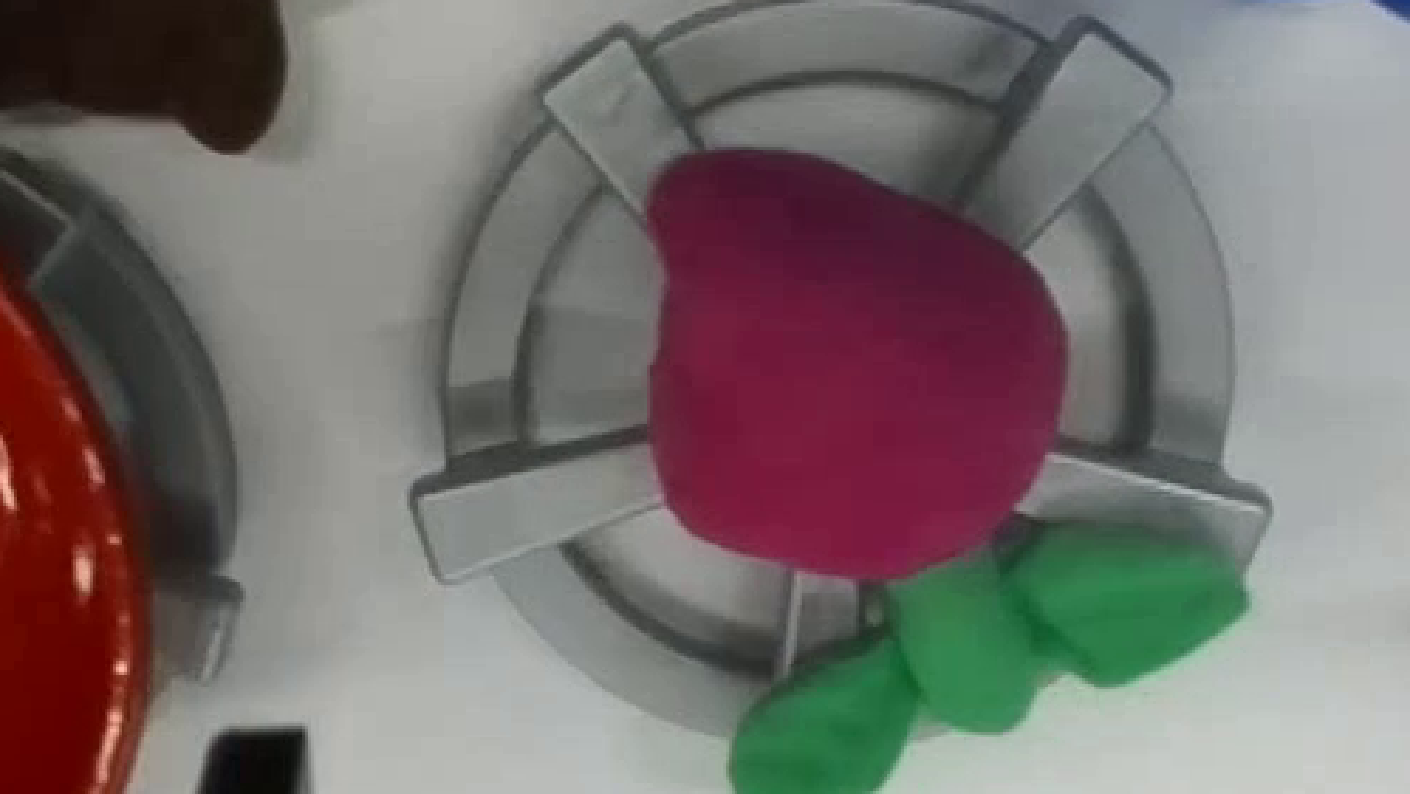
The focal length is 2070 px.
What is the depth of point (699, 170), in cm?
30.9
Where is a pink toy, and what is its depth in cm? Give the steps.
Pixel: (857, 371)
Opposite edges: (654, 365), (1063, 365)
Apparent span = 1063 - 654 = 409 px
Actual span ≈ 6.0 cm
Depth = focal length * actual span / apparent span = 2070 * 6.0 / 409 = 30.4 cm
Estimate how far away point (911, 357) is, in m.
0.30
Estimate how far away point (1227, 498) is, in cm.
34.1
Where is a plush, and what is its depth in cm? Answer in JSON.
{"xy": [117, 18], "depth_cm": 34.2}
